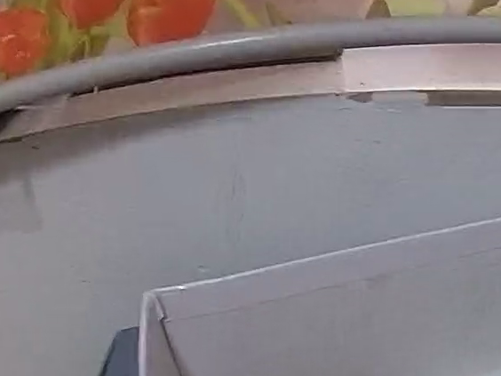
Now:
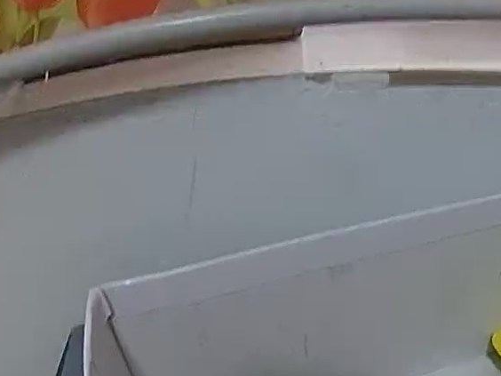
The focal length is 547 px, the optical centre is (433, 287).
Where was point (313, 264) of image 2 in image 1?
[355, 274]
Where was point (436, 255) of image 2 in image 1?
[471, 268]
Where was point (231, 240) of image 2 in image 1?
[273, 251]
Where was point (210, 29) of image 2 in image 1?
[257, 50]
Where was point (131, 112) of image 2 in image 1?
[178, 127]
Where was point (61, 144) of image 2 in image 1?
[110, 155]
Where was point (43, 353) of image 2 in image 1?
[85, 356]
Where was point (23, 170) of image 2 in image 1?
[71, 179]
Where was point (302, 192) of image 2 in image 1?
[343, 206]
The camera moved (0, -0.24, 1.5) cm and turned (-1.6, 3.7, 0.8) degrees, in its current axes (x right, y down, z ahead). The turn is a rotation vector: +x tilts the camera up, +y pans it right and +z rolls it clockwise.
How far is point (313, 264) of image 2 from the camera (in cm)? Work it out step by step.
Match in image 1: (355, 274)
Lens distortion: small
Corrected for the turn = (355, 274) rotated by (1.6, -3.7, -0.8) degrees = (318, 260)
Shift in x = 318 - 313 = 5 px, too small to triangulate
Depth by eye: about 22.4 cm
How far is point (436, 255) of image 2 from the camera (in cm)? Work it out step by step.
Match in image 1: (471, 268)
Lens distortion: small
Corrected for the turn = (471, 268) rotated by (1.6, -3.7, -0.8) degrees = (435, 252)
Shift in y = 252 - 255 = -3 px, too small to triangulate
Depth by eye: about 25.5 cm
